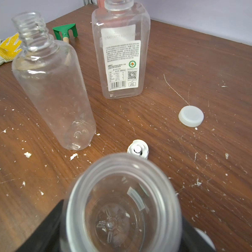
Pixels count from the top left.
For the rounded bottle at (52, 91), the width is 7.0 cm.
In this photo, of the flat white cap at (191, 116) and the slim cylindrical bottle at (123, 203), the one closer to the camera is the slim cylindrical bottle.
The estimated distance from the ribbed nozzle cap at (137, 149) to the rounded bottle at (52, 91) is 14.2 cm.
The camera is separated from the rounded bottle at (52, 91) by 16.0 cm.
